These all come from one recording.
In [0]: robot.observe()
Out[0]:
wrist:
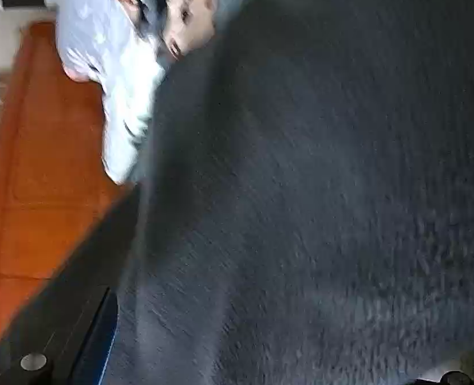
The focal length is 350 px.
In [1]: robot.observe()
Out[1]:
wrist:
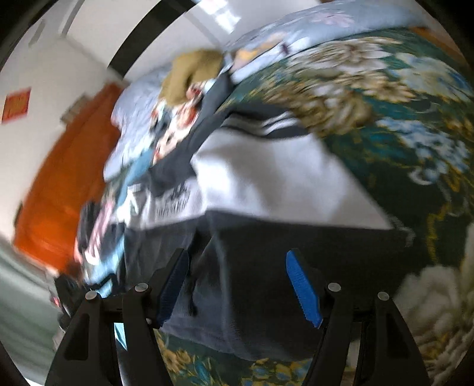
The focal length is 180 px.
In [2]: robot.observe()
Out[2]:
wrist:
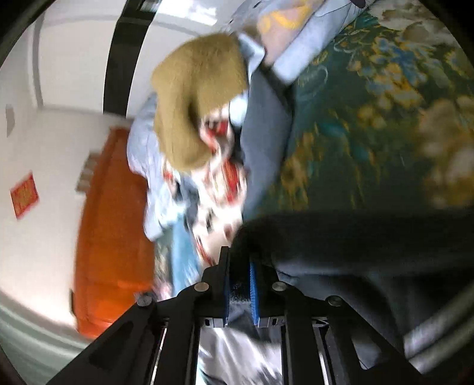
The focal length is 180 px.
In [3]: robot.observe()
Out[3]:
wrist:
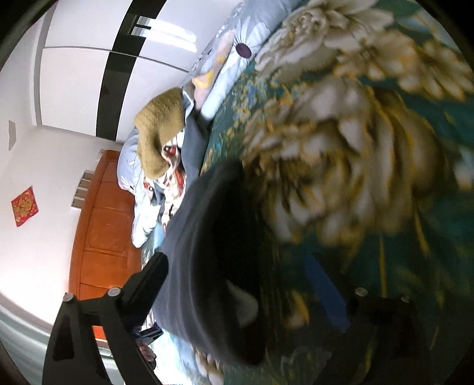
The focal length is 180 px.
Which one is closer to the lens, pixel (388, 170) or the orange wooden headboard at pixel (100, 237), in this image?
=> Pixel (388, 170).
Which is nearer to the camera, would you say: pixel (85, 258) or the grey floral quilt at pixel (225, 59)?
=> The grey floral quilt at pixel (225, 59).
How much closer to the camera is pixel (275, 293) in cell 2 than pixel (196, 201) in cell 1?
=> 20.7 cm.
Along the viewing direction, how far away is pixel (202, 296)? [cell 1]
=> Approx. 16.8 cm.
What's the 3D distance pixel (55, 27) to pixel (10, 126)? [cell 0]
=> Approx. 60.8 cm.
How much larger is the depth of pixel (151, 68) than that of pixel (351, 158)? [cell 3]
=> Approx. 100.4 cm.
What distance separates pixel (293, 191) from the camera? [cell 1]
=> Approx. 16.3 cm.
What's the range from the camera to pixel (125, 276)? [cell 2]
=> Approx. 94.4 cm.
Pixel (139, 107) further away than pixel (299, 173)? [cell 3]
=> Yes.
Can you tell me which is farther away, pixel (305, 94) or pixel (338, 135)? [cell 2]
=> Pixel (305, 94).
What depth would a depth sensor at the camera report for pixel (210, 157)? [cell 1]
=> Approx. 20.4 cm.
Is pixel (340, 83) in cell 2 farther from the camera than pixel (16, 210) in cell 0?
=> No.
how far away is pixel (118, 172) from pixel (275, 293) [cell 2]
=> Approx. 148.7 cm.
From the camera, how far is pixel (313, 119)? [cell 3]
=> Approx. 14.9 cm.
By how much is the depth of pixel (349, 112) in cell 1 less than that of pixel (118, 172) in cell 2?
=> 101.5 cm.
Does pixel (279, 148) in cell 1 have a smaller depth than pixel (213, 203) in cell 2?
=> Yes.
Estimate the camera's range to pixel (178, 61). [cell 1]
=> Approx. 42.6 cm.
